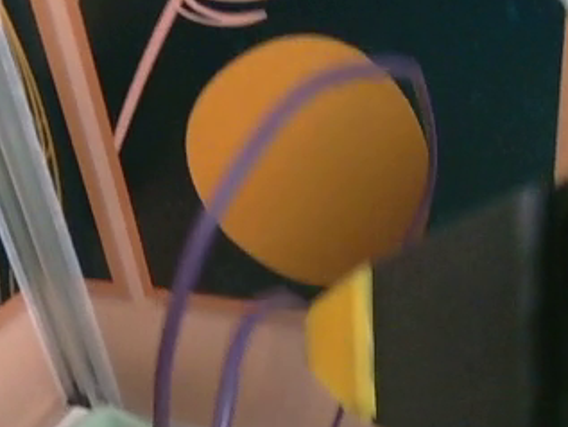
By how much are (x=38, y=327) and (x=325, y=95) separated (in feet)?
1.174

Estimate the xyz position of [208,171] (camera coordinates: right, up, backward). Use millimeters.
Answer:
(-56, 30, -522)

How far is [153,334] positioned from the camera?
63.0 centimetres

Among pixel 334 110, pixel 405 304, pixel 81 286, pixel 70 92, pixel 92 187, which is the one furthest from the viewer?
pixel 81 286

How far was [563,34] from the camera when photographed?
38.9 cm

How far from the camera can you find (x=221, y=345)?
0.598 m

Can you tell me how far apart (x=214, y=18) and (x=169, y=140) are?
0.100 metres

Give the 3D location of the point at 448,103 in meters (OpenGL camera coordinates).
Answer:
(0.093, 0.062, -0.429)

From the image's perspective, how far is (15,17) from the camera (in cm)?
52.6

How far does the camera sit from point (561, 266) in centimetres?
14.3

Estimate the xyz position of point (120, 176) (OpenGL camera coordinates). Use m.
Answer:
(-0.130, 0.029, -0.558)

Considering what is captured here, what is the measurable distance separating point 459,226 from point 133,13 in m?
0.391

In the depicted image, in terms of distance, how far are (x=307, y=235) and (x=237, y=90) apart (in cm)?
11.3

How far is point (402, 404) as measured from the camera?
0.151m

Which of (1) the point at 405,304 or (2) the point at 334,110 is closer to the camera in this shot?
(1) the point at 405,304

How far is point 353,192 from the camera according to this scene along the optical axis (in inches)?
18.94

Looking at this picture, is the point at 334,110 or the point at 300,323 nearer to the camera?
the point at 334,110

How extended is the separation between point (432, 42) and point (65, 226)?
34.9 cm

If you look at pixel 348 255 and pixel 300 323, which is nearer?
pixel 348 255

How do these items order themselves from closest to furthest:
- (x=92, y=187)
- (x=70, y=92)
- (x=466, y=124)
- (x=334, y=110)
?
(x=466, y=124), (x=334, y=110), (x=70, y=92), (x=92, y=187)

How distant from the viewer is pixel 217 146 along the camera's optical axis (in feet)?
1.669

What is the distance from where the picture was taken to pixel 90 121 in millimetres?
545

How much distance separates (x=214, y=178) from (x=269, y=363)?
16.4cm
